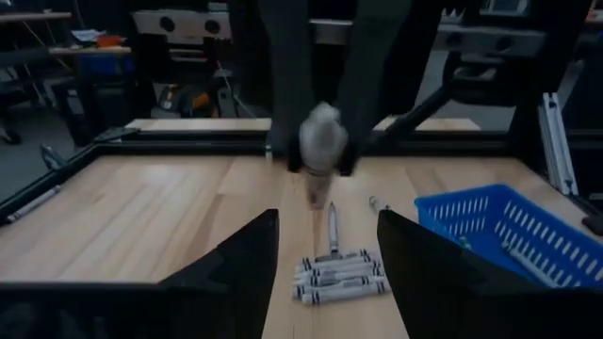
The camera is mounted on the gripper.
Between the point at [475, 265] and the point at [34, 57], the lens is nearest to the point at [475, 265].
Of the point at [494, 253] and the point at [125, 68], the more distant from the viewpoint is the point at [125, 68].
Looking at the point at [345, 102] and the point at [564, 201], the camera sits closer to the point at [345, 102].
